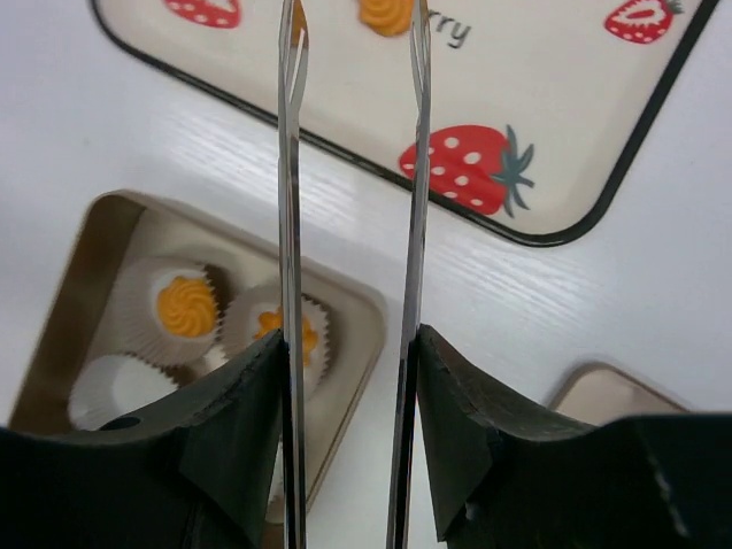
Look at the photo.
Question: The spot at pixel (685, 272) is how far from the camera? Use a full sentence.
Answer: The camera is separated from the spot at pixel (685, 272) by 28.9 cm.

Question: Work out how far the spot at pixel (357, 504) is from the camera's viewpoint. Use a full sentence.
Answer: The spot at pixel (357, 504) has a depth from the camera of 31.3 cm.

Question: Estimate the distance between the camera and the spot at pixel (199, 113). Use a full sentence.
Answer: From the look of it, the spot at pixel (199, 113) is 29.9 cm from the camera.

Question: The spot at pixel (625, 411) — depth? Use a full sentence.
Answer: From the lens, the spot at pixel (625, 411) is about 29.7 cm away.

Question: I need the actual distance from the spot at pixel (685, 272) to the spot at pixel (625, 411), not the on-screen one. Use a full sentence.
Answer: The segment joining the spot at pixel (685, 272) and the spot at pixel (625, 411) has a length of 9.8 cm.

Question: Between the spot at pixel (525, 393) and the spot at pixel (61, 415), what's the distance? Use a full sentence.
Answer: The segment joining the spot at pixel (525, 393) and the spot at pixel (61, 415) has a length of 31.9 cm.

